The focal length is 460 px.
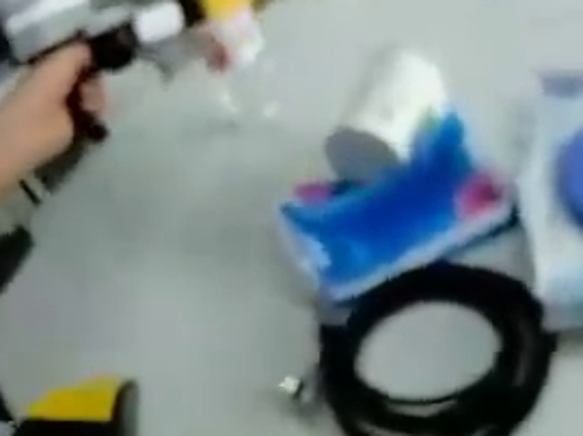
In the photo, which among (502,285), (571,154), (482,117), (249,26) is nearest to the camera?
(502,285)

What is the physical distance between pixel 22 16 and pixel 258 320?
0.813ft

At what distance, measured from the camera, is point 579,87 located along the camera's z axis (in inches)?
10.75

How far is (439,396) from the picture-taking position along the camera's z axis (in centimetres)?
18.4

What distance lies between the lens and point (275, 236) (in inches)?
12.61

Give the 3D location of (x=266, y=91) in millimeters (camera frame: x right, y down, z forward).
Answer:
(-30, -139, 495)

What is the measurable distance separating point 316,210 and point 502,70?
221 millimetres

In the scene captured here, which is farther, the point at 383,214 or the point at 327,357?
the point at 383,214

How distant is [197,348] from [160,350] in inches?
1.20

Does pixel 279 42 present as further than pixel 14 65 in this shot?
Yes

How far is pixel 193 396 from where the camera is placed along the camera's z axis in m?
0.25

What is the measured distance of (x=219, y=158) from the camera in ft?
1.40

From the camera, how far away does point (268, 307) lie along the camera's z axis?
27.7cm

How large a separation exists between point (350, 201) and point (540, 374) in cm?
14.3

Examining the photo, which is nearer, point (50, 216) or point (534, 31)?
point (534, 31)

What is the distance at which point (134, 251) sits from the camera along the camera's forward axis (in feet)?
1.25

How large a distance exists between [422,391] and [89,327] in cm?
25.9

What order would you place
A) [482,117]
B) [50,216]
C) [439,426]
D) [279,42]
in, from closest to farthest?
[439,426] < [482,117] < [50,216] < [279,42]

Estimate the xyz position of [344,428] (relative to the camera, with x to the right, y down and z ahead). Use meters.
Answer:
(0.021, 0.099, 0.198)

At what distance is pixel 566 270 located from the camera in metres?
0.19

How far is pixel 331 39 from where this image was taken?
53.5cm

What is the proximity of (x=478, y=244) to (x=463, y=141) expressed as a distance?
0.06 meters

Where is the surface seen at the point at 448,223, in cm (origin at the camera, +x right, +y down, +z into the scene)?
(9.1, 0.4, 25.7)
